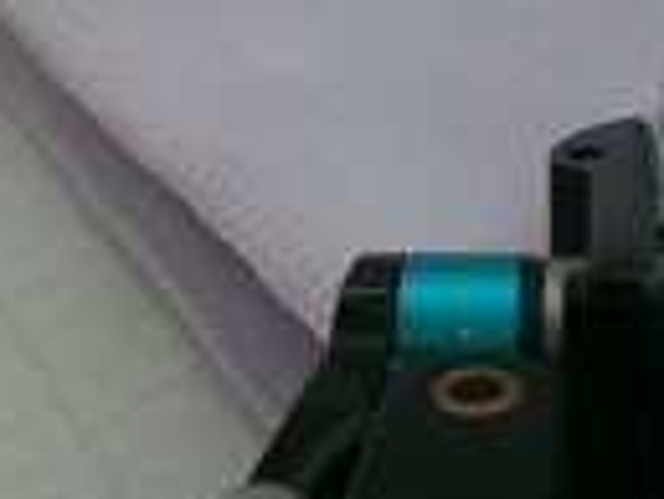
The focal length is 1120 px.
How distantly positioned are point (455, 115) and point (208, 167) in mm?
40

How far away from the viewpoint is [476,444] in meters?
0.067

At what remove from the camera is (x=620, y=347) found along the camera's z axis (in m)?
0.077

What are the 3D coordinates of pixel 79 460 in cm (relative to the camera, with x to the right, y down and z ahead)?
(-2.9, 2.5, 14.5)

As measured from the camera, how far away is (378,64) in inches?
6.94

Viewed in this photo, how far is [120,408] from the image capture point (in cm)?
14.8

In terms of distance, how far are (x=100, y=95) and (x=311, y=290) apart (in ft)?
0.181

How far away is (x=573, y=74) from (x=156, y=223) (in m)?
0.066

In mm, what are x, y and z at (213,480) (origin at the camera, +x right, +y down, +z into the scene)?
(-13, 27, 141)

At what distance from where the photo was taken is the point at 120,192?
0.164 metres

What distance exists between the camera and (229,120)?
16.7cm

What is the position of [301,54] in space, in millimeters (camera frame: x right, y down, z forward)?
(-4, -31, 178)

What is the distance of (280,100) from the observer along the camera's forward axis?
0.560 ft

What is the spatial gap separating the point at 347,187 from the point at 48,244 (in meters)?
0.041

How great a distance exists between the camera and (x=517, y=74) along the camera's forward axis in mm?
173

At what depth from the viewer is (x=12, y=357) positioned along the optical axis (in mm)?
154

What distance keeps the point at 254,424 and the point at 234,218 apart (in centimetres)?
2.5
